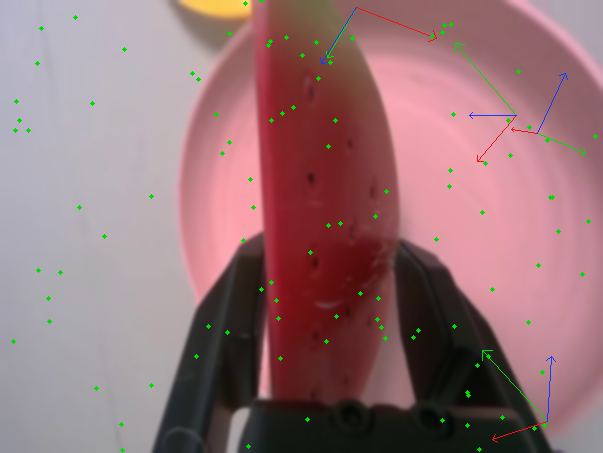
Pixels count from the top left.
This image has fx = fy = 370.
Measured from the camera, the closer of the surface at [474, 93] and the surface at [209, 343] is the surface at [209, 343].
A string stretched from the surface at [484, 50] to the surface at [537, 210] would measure six centimetres.
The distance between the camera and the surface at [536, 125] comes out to twelve centimetres.
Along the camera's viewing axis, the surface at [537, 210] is thirteen centimetres out.
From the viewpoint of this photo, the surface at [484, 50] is thirteen centimetres away.
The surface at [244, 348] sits eight centimetres from the camera.
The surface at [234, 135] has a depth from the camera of nineteen centimetres.
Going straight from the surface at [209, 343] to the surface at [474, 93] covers twelve centimetres.
